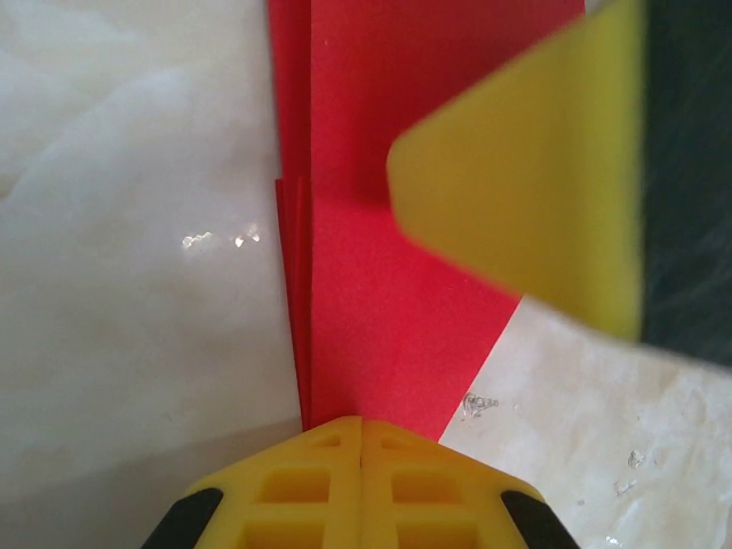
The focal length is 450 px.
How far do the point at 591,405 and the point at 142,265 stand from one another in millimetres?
133

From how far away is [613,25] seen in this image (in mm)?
39

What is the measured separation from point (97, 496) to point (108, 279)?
0.116 ft

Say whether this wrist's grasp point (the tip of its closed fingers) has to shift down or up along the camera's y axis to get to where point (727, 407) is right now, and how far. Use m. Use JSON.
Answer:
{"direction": "down", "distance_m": 0.021}

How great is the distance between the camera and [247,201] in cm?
8.3

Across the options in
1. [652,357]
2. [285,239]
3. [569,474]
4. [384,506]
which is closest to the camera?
[384,506]

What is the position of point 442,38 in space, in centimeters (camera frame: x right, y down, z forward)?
(1.9, -5.4, 10.0)

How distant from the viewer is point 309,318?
0.288 ft

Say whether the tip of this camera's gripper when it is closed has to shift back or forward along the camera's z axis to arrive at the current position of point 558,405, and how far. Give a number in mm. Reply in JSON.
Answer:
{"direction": "forward", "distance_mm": 37}

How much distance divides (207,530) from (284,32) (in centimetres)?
8.1

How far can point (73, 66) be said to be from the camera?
0.068 metres

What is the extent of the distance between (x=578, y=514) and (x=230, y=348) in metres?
0.123

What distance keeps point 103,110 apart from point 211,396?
0.051 meters

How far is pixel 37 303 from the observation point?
67mm

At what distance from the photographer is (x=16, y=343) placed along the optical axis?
2.61 inches

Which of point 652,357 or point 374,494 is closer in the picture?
point 374,494

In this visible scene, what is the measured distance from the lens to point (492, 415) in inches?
4.61

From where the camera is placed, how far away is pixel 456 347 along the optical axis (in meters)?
0.108

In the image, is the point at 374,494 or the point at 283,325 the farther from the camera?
the point at 283,325

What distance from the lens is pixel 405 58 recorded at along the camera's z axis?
0.312ft

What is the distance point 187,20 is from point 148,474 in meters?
0.078

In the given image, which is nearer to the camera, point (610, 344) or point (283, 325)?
point (283, 325)

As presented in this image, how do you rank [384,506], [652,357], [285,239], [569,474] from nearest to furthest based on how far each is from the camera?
[384,506] → [285,239] → [569,474] → [652,357]

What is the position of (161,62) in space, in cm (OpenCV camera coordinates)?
(-3.3, -3.6, 7.4)

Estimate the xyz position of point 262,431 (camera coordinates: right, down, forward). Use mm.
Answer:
(-18, 29, 86)

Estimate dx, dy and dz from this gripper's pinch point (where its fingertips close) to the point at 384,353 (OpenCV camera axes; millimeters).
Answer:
(5, -18, 3)

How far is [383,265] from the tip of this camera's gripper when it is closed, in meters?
0.037
